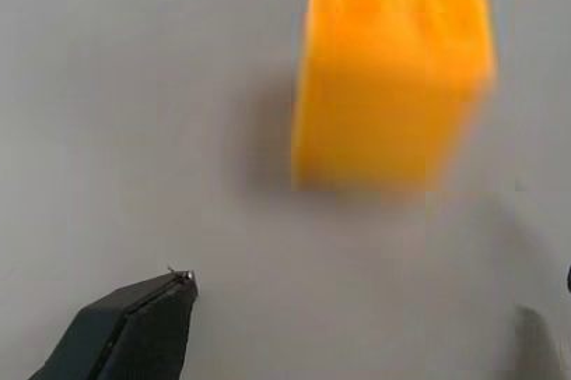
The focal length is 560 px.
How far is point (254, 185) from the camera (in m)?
0.119
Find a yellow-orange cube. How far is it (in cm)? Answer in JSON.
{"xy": [399, 52], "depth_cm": 9.2}
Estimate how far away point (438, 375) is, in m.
0.105
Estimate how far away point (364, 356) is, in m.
0.105
